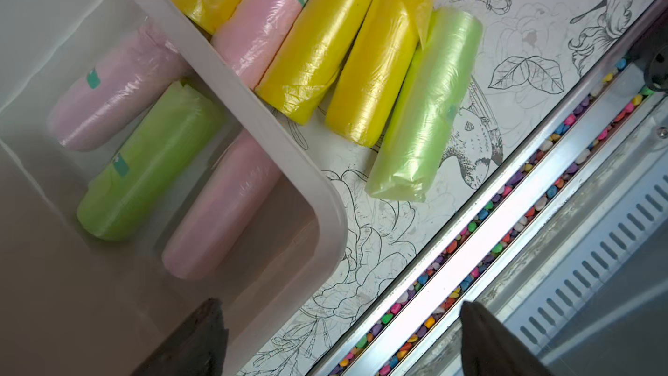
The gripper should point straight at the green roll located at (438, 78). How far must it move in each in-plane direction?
Right by 7 centimeters, up by 2 centimeters
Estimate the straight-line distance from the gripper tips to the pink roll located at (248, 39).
22 centimeters
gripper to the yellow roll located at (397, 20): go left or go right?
Right
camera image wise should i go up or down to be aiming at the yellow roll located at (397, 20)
Up
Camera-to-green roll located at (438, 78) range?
25 centimeters
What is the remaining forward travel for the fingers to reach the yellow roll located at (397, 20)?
20 centimeters
